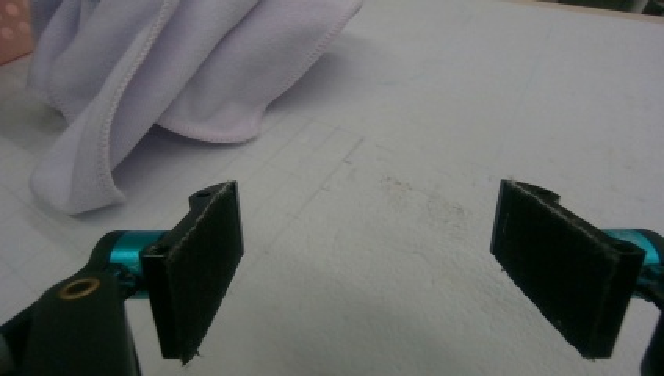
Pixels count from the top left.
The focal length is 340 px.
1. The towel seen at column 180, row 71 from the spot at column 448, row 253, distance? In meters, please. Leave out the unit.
0.165
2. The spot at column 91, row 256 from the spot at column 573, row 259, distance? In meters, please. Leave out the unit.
0.103
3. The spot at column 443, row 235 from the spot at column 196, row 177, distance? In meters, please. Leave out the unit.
0.138
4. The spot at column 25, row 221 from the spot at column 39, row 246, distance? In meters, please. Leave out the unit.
0.024
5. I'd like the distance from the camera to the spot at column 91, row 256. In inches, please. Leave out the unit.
2.9
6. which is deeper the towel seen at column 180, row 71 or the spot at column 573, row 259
towel seen at column 180, row 71
